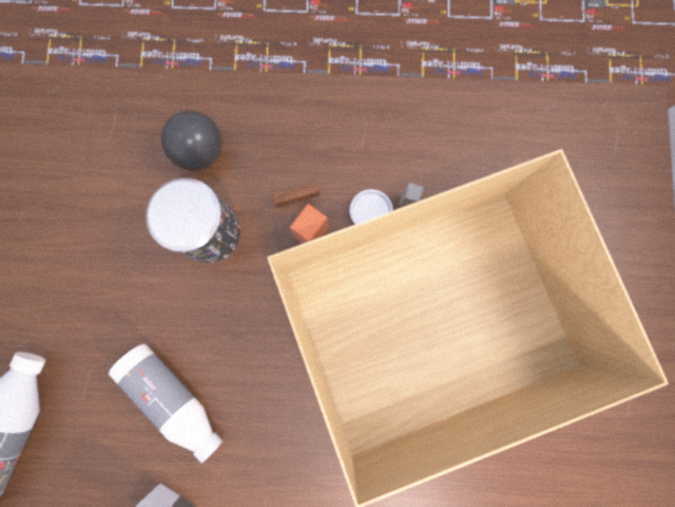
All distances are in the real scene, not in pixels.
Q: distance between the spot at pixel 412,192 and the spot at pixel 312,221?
around 12 cm
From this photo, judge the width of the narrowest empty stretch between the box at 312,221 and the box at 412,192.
around 9 cm
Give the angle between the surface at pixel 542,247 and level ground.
around 90 degrees
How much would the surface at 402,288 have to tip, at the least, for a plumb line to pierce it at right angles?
around 0 degrees
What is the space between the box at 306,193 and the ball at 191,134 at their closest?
around 8 cm
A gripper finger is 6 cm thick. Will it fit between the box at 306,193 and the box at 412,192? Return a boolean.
true
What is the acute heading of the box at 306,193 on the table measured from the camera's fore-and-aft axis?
around 72 degrees
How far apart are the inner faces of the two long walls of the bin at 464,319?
around 22 cm
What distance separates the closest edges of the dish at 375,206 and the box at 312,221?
around 3 cm
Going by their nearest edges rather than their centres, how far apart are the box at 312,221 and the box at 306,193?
around 2 cm
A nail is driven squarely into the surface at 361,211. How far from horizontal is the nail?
around 90 degrees
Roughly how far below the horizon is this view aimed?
around 82 degrees
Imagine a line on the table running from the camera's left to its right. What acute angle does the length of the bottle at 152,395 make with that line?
around 45 degrees
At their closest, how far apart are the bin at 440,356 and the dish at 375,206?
around 1 cm
